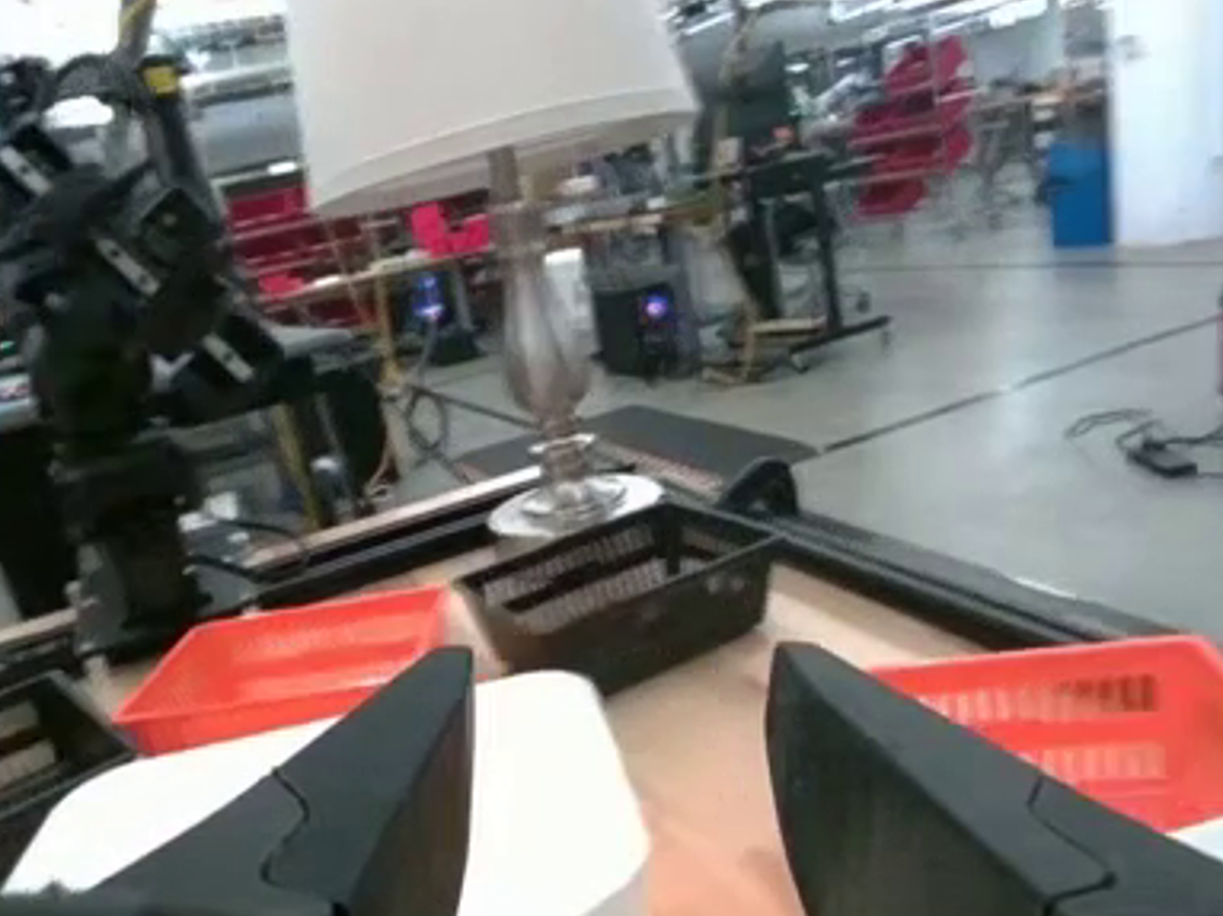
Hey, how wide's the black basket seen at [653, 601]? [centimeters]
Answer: The estimated width of the black basket seen at [653, 601] is 16.1 centimeters.
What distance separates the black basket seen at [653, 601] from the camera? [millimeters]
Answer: The camera is separated from the black basket seen at [653, 601] by 534 millimeters.
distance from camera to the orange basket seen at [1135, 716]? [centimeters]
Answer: The camera sees the orange basket seen at [1135, 716] at a depth of 37.5 centimeters.
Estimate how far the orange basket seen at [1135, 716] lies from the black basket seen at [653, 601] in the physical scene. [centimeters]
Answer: The distance from the black basket seen at [653, 601] to the orange basket seen at [1135, 716] is 22.5 centimeters.
